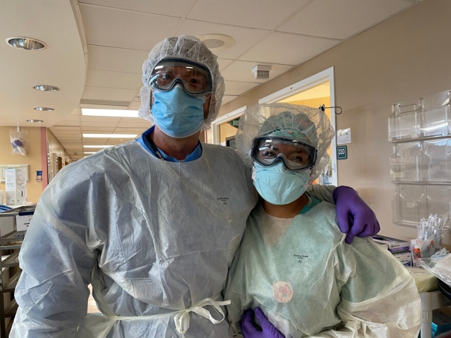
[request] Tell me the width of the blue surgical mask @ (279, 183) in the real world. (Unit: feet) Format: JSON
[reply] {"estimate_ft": 0.6}
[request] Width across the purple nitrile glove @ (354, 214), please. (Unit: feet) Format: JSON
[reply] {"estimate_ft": 0.3}
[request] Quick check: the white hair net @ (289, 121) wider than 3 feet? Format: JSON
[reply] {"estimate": false}
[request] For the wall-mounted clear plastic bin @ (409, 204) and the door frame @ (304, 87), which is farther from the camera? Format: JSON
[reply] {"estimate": "door frame"}
